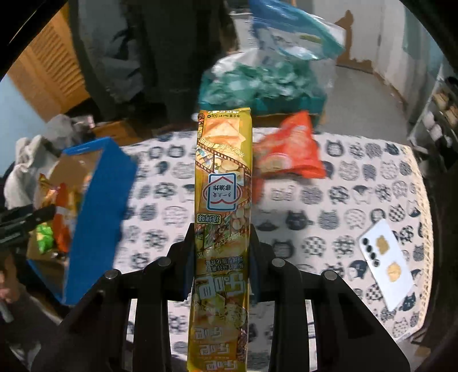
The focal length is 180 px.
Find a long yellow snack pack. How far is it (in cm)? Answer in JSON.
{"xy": [218, 318], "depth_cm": 8.6}
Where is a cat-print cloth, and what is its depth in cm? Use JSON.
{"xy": [312, 222], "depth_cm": 24.9}
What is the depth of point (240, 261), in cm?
9.6
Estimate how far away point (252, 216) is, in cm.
27.4
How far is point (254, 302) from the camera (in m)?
0.209
